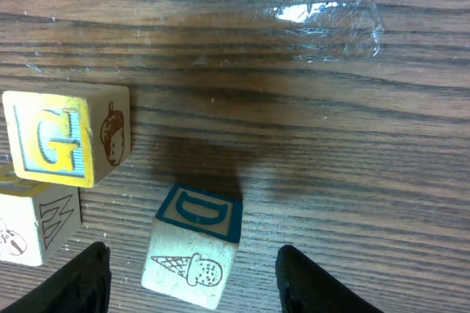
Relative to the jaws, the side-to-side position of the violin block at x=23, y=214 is 6 centimetres left.
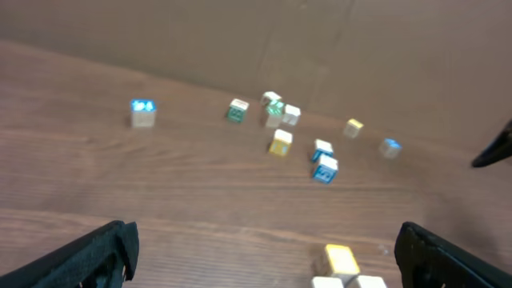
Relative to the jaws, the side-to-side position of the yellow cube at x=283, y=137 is 4 centimetres right.
